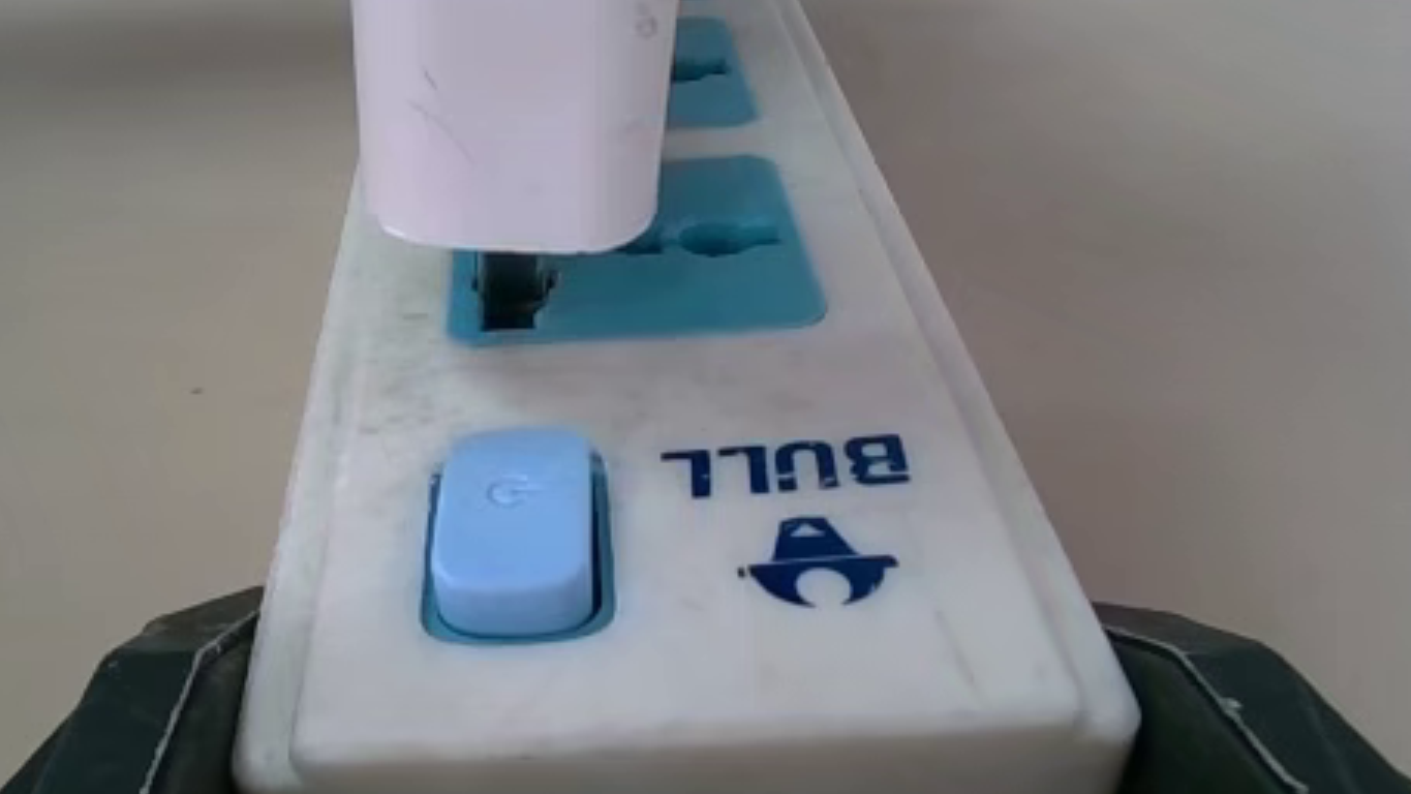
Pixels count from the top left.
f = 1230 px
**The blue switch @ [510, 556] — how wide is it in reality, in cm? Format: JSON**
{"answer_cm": 1.0}

